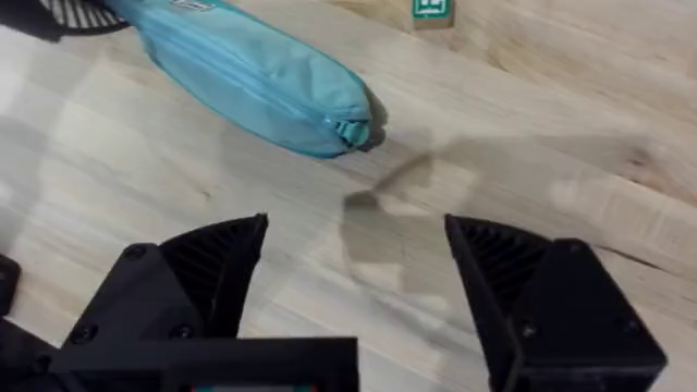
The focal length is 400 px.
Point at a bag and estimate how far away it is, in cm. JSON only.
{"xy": [252, 76], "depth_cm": 28.6}
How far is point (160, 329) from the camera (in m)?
0.11
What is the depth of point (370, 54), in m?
0.36
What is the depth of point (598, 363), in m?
0.10
